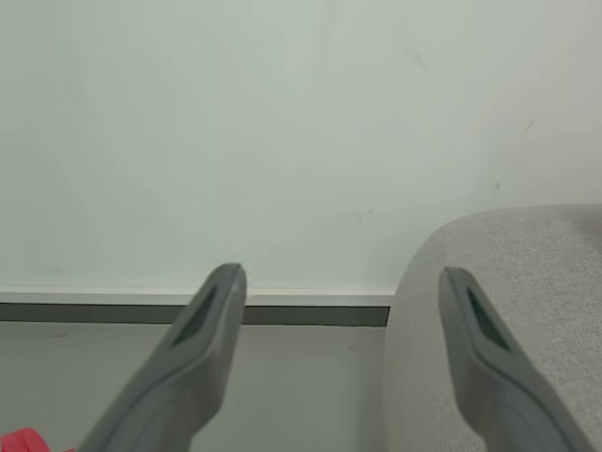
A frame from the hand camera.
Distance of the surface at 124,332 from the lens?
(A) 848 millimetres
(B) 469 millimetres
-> (A)
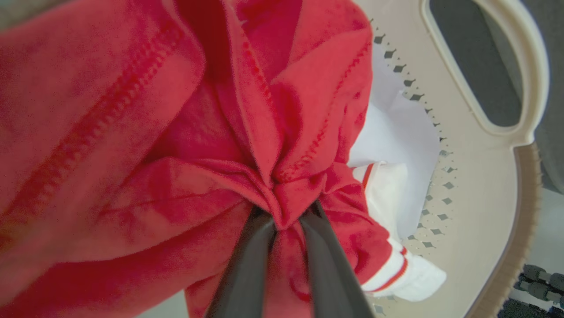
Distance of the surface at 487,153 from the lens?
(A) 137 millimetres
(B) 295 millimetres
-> (A)
